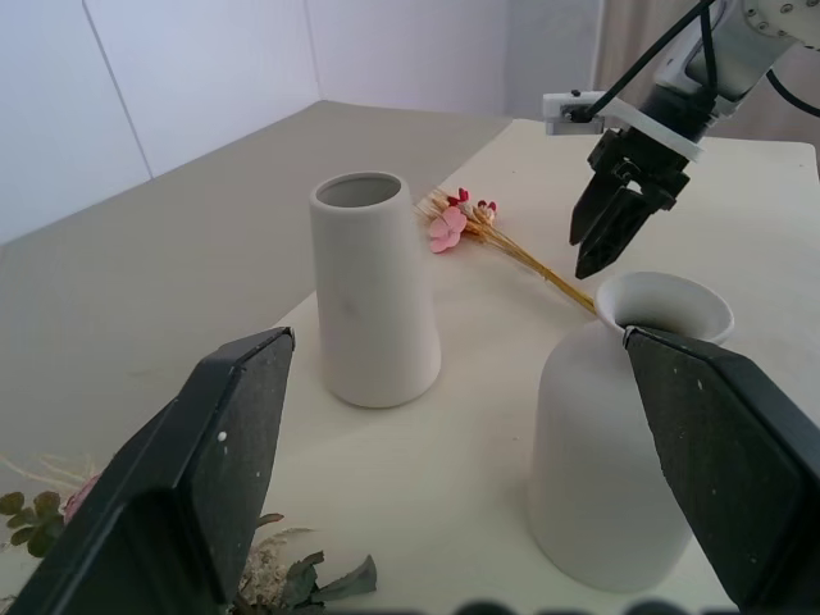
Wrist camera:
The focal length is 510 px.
Q1. Would the tall vase at (377, 320) make it through a 40 millimeters-wide passage?
A1. no

Q2. I'd like the distance from the camera to the tall vase at (377, 320). Report lengths in mm. Tell me briefly.
A2. 300 millimeters from the camera.

Q3. What size is the tall vase at (377, 320) along its longest edge in mm? Tell me briefly.
A3. I'd guess 148 millimeters.

